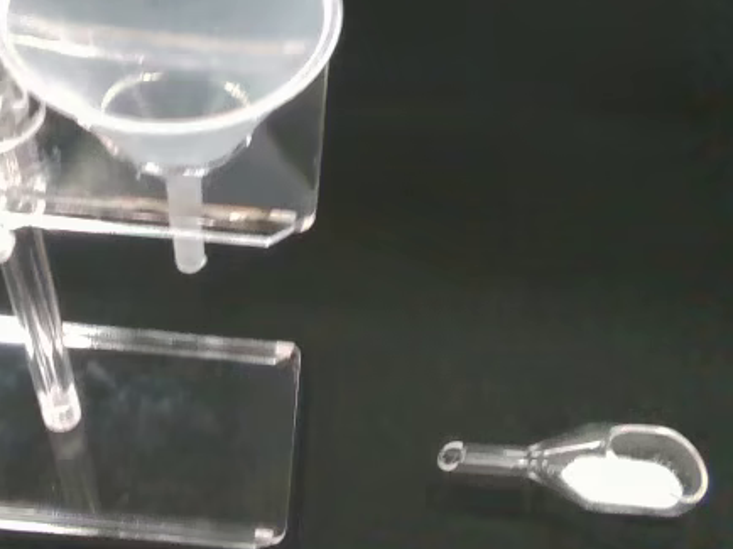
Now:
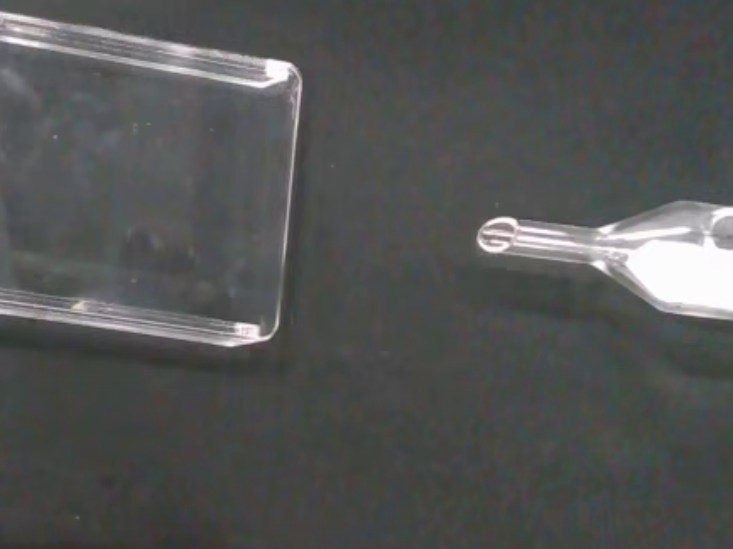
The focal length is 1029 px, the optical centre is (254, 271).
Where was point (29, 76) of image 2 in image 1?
[107, 367]
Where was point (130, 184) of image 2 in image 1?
[178, 436]
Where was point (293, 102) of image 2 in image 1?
[294, 370]
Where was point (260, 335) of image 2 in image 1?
[273, 539]
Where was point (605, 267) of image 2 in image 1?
[537, 477]
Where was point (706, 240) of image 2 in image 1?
[608, 452]
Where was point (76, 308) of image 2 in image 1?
[140, 526]
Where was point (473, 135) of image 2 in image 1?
[434, 385]
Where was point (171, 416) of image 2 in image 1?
out of view
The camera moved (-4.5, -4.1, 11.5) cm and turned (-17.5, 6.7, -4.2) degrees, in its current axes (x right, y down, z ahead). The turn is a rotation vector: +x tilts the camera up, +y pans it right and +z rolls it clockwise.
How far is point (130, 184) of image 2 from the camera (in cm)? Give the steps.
In image 1: (178, 436)
Lens distortion: small
Corrected for the turn = (178, 436) rotated by (17.5, -6.7, 4.2) degrees = (54, 109)
Parallax in x = 54 - 130 = -76 px
Pixels from centre = 54 - 254 = -200 px
Depth = (focal length × move right - pixels from centre × move ahead) / parallax = (1029 × (-4.5) - (-200) × 11.5) / (-76) = (-4630.5 - (-2300)) / (-76) = -2330.5 / (-76) = 30.7 cm
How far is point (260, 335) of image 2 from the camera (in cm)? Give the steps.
In image 1: (273, 539)
Lens distortion: small
Corrected for the turn = (273, 539) rotated by (17.5, -6.7, 4.2) degrees = (145, 216)
Parallax in y = 216 - 335 = -119 px
Pixels from centre = 216 - 271 = -55 px
Depth = (focal length × move down - pixels from centre × move ahead) / parallax = (1029 × (-4.1) - (-55) × 11.5) / (-119) = (-4218.9 - (-632.5)) / (-119) = -3586.4 / (-119) = 30.1 cm
